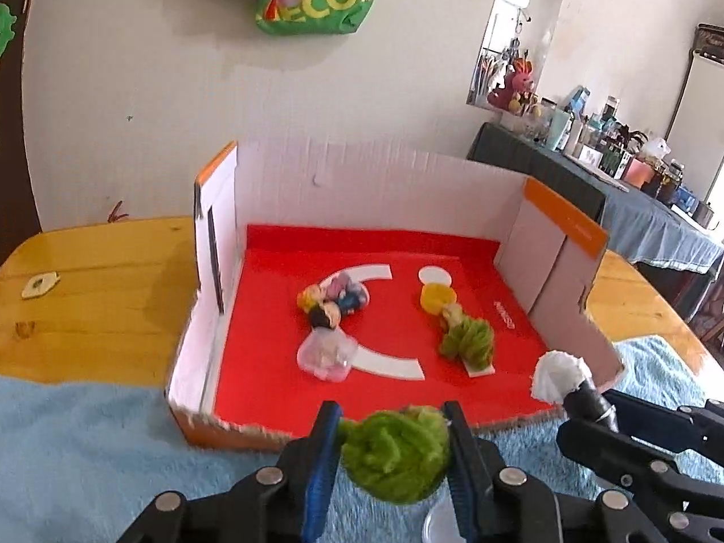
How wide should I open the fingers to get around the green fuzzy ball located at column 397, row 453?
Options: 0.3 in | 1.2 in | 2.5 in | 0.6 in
1.2 in
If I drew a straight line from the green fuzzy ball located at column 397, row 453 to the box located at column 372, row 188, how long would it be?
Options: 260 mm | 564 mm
260 mm
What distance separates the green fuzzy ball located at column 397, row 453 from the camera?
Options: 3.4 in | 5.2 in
3.4 in
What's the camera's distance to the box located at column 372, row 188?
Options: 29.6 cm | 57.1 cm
29.6 cm
